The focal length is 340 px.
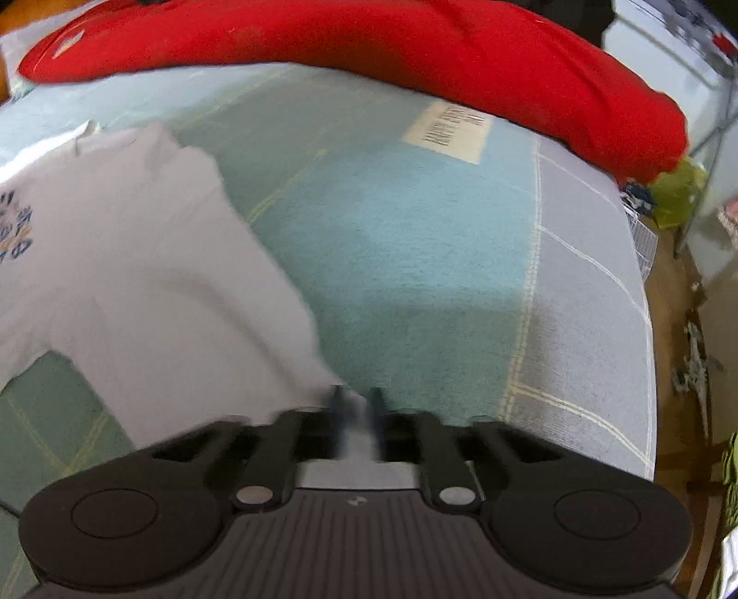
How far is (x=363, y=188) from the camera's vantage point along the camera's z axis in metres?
0.235

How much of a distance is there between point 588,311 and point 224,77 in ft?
1.603

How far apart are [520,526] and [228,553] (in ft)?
0.156

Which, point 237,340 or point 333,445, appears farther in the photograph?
point 237,340

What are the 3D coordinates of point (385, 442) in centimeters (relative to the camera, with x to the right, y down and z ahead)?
(0.7, 3.4, 9.1)

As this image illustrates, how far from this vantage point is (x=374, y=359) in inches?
6.62

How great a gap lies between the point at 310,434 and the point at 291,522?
0.041m

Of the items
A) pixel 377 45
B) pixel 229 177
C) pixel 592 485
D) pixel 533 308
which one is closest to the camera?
pixel 592 485

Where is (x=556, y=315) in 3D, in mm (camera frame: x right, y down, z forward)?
(127, -2, 196)

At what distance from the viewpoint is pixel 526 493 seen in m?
0.054

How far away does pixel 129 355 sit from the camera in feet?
0.497

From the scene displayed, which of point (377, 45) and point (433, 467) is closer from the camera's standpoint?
point (433, 467)

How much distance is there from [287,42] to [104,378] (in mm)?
457

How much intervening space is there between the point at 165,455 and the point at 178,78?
530mm

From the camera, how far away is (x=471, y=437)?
0.083 metres

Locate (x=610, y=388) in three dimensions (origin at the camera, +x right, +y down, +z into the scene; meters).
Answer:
(0.163, 0.045, 0.175)

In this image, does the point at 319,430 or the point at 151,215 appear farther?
the point at 151,215

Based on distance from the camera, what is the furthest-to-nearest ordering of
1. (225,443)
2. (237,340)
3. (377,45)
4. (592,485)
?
(377,45), (237,340), (225,443), (592,485)

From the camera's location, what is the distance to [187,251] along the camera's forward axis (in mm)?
187

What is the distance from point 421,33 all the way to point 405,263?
0.338m

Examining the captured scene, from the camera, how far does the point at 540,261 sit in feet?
0.718

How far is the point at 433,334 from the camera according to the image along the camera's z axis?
17.9 cm

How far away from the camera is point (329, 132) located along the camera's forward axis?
0.901ft
